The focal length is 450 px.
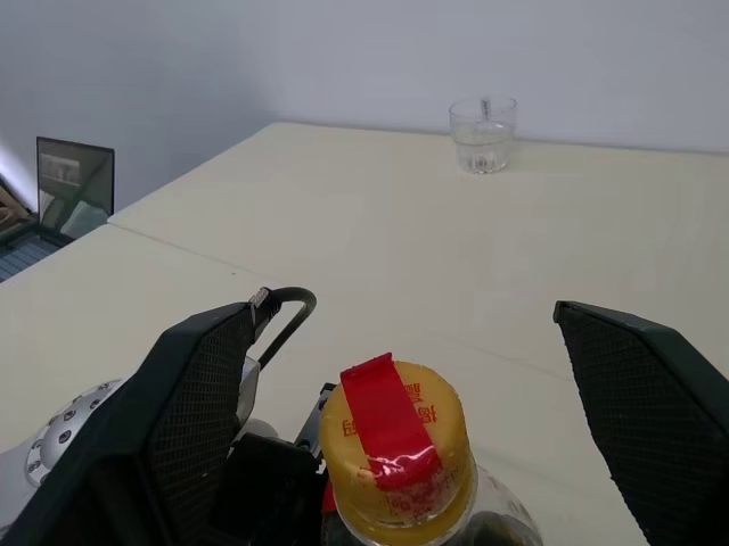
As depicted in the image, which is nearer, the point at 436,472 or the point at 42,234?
the point at 436,472

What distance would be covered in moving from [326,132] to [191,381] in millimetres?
775

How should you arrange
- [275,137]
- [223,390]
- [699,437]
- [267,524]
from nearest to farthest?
1. [699,437]
2. [223,390]
3. [267,524]
4. [275,137]

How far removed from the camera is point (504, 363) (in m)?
0.340

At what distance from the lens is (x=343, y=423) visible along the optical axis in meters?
0.084

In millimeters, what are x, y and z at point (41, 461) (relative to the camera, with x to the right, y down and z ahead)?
(-132, 78, 184)

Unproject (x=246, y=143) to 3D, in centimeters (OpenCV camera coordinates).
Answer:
(-20.9, -24.1, 82.7)

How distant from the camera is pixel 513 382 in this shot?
1.067ft

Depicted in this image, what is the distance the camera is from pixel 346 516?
87mm

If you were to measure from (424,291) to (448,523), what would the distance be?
340 mm

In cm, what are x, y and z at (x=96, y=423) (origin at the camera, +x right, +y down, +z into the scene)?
(-3.7, 2.1, 6.2)

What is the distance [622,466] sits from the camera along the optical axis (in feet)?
0.263

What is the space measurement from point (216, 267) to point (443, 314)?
0.274m

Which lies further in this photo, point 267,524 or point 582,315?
point 267,524

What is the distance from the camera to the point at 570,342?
0.325ft

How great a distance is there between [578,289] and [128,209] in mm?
656

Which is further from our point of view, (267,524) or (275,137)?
(275,137)

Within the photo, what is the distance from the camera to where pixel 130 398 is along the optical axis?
6.4cm

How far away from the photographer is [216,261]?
20.92 inches

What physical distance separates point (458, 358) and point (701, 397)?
0.968 ft

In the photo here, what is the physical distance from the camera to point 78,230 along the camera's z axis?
89.9cm

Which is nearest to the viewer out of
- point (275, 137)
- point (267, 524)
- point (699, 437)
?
point (699, 437)
